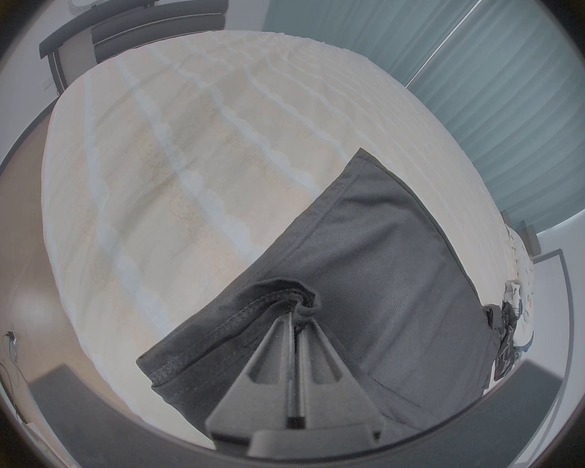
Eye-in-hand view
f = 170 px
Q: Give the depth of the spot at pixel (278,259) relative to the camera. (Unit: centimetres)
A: 11.5 cm
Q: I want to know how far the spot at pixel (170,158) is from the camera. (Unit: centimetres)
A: 11.5 cm
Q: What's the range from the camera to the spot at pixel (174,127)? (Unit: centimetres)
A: 12.4 cm
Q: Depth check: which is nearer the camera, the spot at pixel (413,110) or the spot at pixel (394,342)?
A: The spot at pixel (394,342)
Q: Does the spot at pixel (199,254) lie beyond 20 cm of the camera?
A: No
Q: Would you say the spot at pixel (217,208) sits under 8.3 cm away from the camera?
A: No
